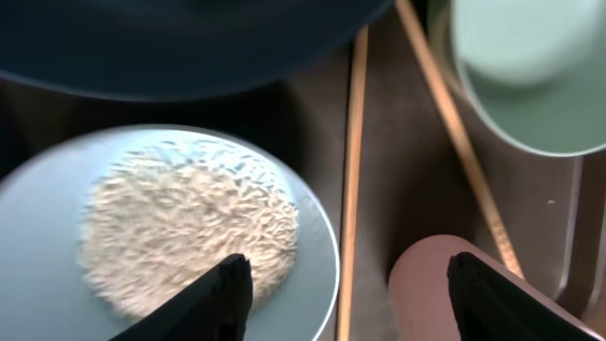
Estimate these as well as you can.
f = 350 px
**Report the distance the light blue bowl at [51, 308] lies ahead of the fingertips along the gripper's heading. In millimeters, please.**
around 20 millimeters

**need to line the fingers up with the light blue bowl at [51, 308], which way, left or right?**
left

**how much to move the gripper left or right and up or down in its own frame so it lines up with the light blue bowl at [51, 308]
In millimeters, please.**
112 millimeters to the left and 40 millimeters down

